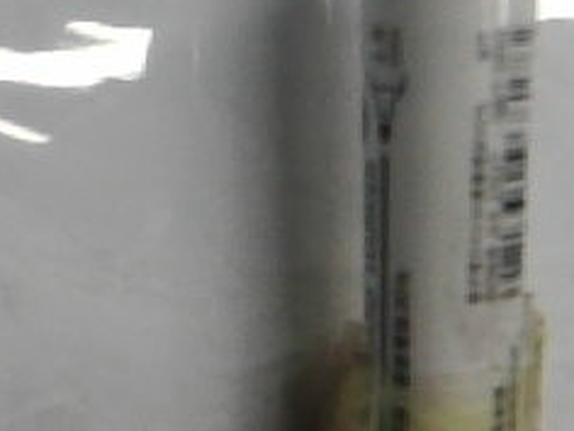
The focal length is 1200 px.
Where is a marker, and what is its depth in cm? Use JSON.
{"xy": [453, 334], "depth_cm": 11.0}
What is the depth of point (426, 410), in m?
0.11
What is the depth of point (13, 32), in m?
0.11
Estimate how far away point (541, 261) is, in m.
0.15
